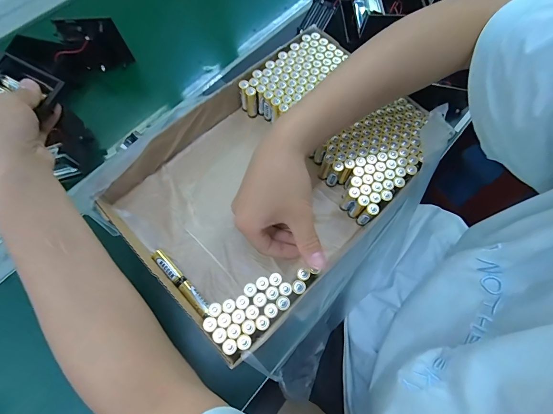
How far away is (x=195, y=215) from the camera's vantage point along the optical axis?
376 mm

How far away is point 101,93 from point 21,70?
0.159m

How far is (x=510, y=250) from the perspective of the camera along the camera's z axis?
0.244 meters

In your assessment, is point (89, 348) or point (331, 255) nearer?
point (89, 348)

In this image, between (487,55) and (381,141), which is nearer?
(487,55)

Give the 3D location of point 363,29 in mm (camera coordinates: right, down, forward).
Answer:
(119, -242, 404)

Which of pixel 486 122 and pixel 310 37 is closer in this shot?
pixel 486 122

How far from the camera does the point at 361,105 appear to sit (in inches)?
14.25

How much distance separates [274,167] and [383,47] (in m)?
0.177

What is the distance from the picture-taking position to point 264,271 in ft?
1.170

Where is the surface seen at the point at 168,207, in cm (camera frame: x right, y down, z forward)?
(-13.8, 0.1, 37.8)

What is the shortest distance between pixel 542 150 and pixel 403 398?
0.245 metres

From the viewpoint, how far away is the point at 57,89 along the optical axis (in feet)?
1.098

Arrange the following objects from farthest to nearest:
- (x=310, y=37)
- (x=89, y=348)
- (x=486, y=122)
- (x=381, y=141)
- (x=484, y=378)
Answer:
1. (x=310, y=37)
2. (x=381, y=141)
3. (x=486, y=122)
4. (x=89, y=348)
5. (x=484, y=378)

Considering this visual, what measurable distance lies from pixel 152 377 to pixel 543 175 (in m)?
0.398

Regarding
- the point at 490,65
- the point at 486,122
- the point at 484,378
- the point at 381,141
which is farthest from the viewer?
the point at 381,141

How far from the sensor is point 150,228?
0.370 m

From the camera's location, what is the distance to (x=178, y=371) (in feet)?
0.909

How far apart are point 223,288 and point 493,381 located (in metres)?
0.257

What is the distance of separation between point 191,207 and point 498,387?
1.105ft

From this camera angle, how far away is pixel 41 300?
244 mm

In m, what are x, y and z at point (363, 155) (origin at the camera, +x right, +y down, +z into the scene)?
(0.107, -0.063, 0.363)

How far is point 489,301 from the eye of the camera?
264 millimetres
